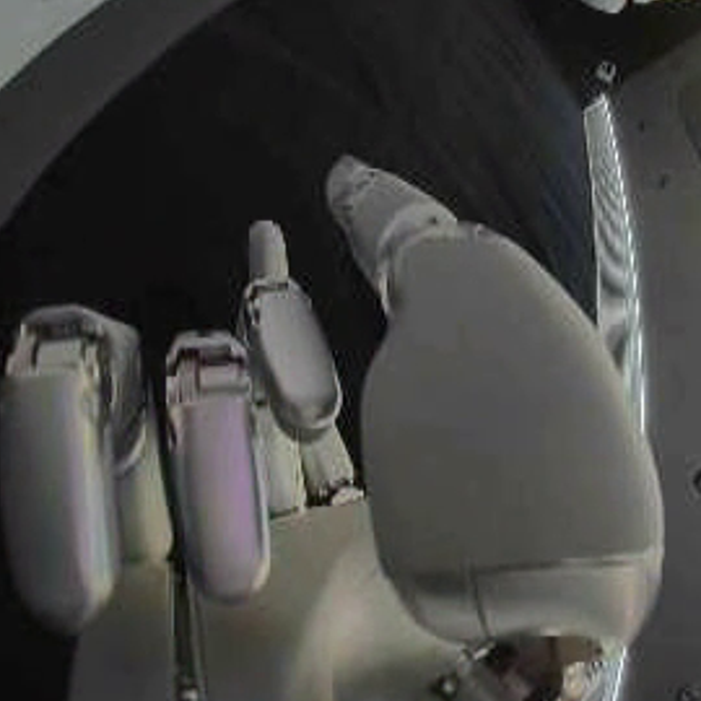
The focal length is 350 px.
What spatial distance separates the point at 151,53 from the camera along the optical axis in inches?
9.07

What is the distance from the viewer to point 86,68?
16.8 cm

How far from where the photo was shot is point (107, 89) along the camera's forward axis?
0.206 metres

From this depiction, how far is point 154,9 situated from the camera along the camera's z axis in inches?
7.53

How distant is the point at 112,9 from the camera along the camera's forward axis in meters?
0.152

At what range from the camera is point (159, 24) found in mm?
212
